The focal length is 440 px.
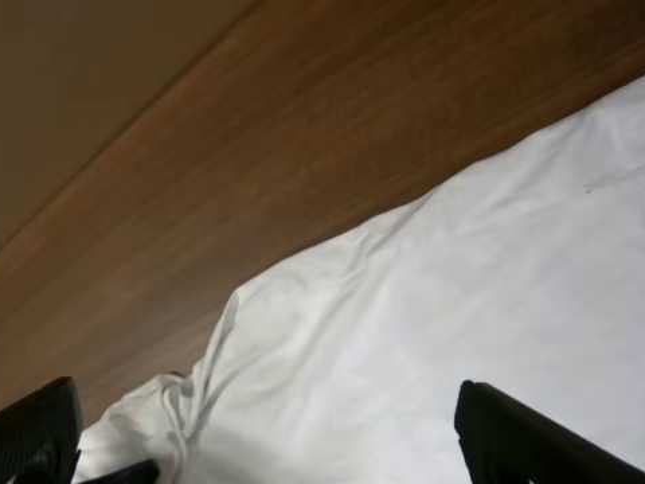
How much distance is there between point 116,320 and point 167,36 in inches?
10.90

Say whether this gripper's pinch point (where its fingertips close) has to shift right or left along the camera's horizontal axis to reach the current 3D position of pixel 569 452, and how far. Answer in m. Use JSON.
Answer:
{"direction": "right", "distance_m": 0.046}

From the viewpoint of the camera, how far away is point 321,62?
0.350 meters

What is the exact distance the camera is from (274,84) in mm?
369

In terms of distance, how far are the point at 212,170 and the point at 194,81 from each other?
0.321 ft

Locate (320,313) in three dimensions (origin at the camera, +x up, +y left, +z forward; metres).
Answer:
(-0.053, 0.002, 0.323)

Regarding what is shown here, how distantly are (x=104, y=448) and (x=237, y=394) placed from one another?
0.161m

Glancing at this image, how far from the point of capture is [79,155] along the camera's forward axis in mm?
459

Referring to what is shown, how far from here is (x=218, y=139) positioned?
0.390m

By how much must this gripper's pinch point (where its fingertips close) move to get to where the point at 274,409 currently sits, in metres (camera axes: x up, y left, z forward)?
(-0.093, 0.027, 0.236)

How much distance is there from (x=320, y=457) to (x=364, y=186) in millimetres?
196

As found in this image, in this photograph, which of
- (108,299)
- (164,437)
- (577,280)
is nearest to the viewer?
(577,280)

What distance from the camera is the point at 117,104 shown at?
0.420 metres

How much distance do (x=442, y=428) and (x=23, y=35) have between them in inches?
16.27

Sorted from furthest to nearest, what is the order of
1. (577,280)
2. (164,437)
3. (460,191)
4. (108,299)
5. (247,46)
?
(108,299) > (247,46) > (164,437) > (460,191) > (577,280)

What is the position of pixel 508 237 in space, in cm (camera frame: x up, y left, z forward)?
(0.3, -11.1, 27.4)

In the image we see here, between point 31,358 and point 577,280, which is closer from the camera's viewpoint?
point 577,280

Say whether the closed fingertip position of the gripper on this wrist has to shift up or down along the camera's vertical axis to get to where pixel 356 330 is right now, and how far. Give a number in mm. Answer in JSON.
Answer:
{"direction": "down", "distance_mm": 27}

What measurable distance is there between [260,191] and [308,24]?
14.4 centimetres

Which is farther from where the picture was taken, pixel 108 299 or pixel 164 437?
pixel 108 299

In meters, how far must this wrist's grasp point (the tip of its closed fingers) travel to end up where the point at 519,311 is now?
0.213

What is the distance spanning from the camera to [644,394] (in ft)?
0.783

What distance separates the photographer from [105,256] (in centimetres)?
44.2

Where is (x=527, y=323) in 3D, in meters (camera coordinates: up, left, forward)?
(-0.047, -0.117, 0.264)

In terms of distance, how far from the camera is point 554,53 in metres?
0.277

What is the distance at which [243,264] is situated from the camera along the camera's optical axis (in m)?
0.360

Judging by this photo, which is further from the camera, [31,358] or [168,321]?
[31,358]
